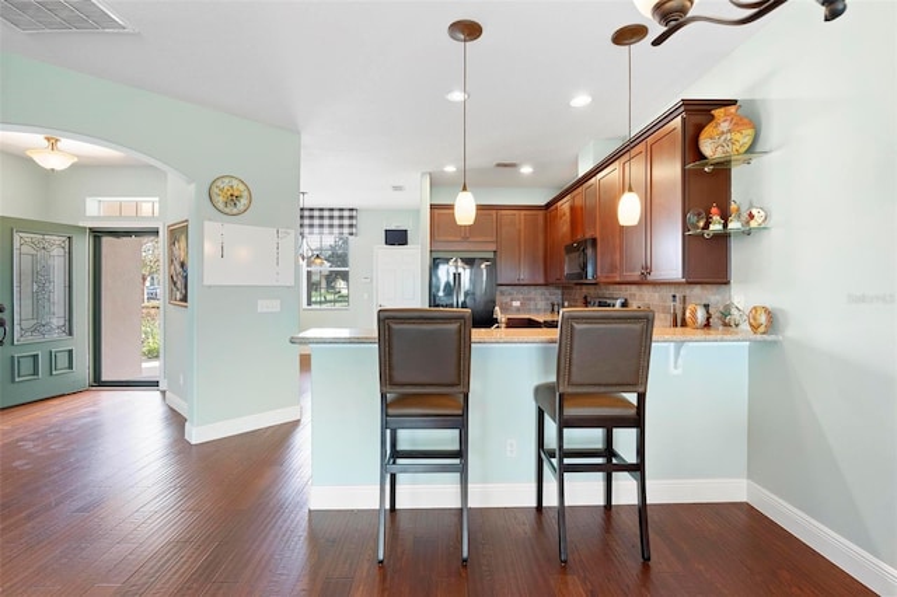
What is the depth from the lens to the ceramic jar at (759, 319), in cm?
232.0
